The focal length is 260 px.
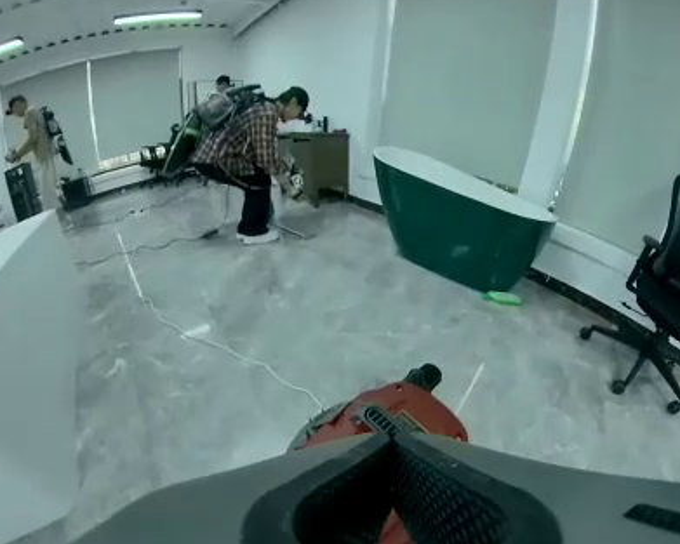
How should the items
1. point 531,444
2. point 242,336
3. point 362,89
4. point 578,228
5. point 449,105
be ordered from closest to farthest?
point 531,444
point 242,336
point 578,228
point 449,105
point 362,89

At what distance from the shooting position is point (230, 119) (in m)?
1.537

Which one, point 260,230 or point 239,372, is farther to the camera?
point 260,230

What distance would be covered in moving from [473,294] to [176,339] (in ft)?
5.224

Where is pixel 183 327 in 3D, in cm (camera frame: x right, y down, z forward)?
(-74.8, 24.4, 117.5)

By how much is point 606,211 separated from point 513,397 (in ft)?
5.022

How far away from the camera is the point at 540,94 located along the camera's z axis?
137.0 cm

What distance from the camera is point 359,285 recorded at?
4.963 feet

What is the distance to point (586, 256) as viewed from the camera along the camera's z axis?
4.136ft

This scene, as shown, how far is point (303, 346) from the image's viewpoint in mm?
1082

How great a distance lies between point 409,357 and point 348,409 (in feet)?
2.358

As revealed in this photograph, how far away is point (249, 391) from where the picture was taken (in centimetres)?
87.6

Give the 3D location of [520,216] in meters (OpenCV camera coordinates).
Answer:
(0.874, -0.301, 1.104)

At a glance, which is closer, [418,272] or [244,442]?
[244,442]

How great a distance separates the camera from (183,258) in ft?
6.011

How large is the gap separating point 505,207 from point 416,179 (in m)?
0.632

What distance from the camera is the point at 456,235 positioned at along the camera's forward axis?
4.631ft

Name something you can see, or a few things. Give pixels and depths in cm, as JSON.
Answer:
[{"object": "green tub", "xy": [460, 223], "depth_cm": 136.0}]
